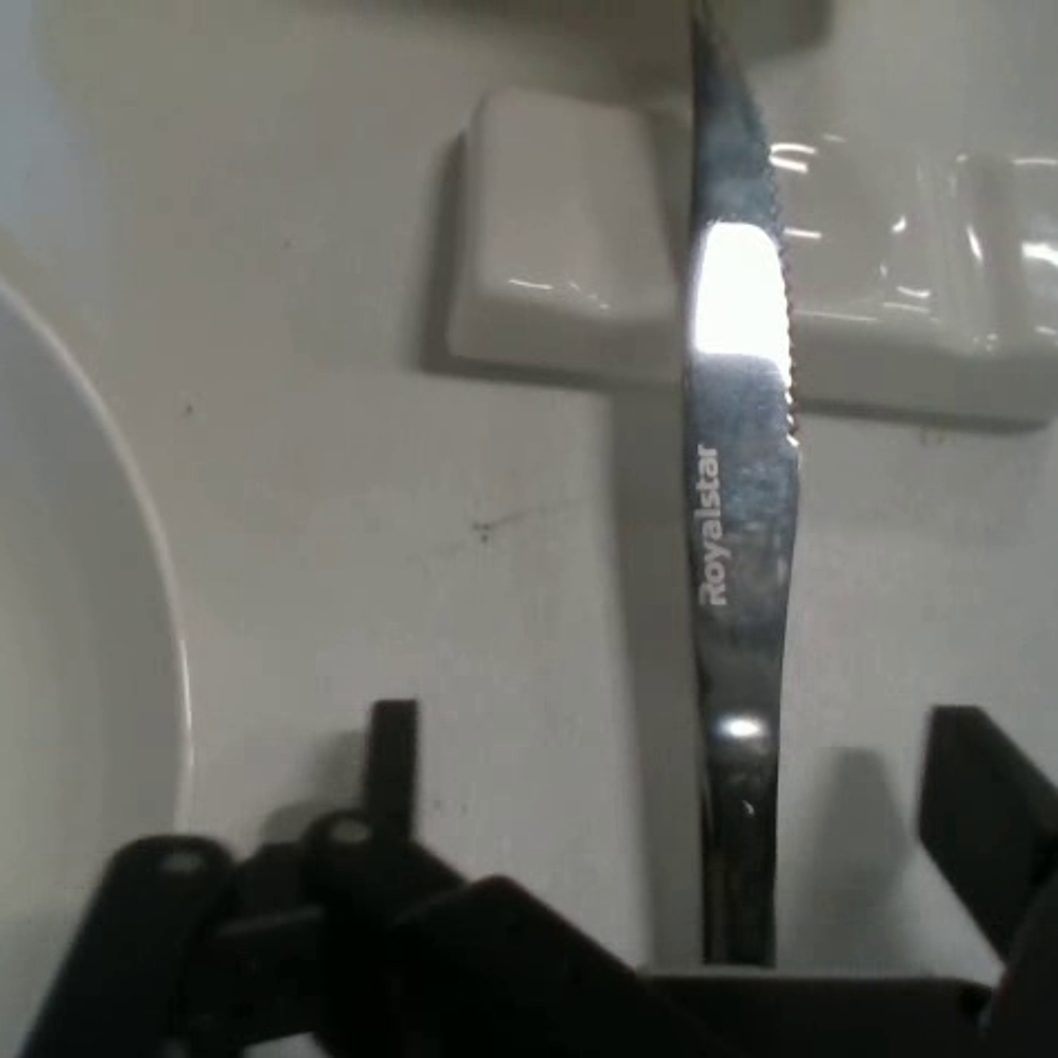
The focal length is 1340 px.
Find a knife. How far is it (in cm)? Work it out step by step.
Position in the image: (732, 510)
Opposite edges: (685, 483), (796, 483)
Size in pixels = 796 - 685 = 111 px
Real size: about 1.6 cm
Distance from the camera = focal length * real size / size in pixels = 1340 * 1.6 / 111 = 19.3 cm
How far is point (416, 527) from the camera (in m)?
0.210
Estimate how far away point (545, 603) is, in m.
0.209
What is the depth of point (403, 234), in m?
0.224
